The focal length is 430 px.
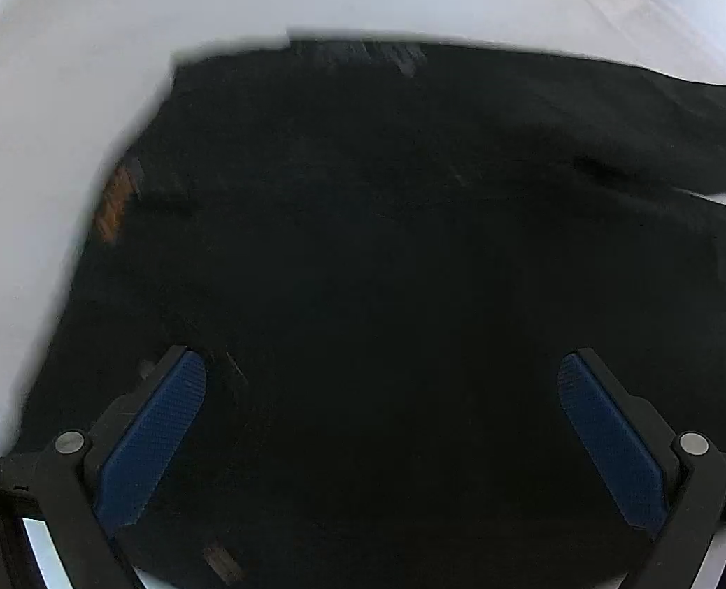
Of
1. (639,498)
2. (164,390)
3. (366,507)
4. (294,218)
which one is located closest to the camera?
(639,498)

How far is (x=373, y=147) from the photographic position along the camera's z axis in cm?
31.7

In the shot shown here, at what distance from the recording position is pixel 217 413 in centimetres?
21.3

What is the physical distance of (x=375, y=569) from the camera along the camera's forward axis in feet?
0.574

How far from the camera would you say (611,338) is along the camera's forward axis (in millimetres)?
238

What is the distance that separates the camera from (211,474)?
0.644ft

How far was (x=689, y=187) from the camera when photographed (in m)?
0.314

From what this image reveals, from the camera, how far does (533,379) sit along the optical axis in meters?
0.228

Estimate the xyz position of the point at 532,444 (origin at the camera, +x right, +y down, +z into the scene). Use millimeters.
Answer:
(87, 82, 208)

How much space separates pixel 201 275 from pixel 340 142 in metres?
0.152

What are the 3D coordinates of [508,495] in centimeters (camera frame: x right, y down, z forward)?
(7.1, 10.4, 19.4)

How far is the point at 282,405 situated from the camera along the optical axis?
218 mm

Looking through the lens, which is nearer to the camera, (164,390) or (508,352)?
(164,390)

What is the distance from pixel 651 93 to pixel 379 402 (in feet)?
1.590

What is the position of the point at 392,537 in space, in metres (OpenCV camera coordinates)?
(0.012, 0.117, 0.184)

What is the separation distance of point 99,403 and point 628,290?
13.23 inches

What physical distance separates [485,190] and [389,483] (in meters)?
0.210

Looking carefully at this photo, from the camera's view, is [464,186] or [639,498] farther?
[464,186]

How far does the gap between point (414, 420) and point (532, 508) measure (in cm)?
7.8

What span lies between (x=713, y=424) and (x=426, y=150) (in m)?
0.290

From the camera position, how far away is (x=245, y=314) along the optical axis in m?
0.242

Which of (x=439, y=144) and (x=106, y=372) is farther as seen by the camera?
(x=439, y=144)

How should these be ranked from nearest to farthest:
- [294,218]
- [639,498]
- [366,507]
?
[639,498] → [366,507] → [294,218]
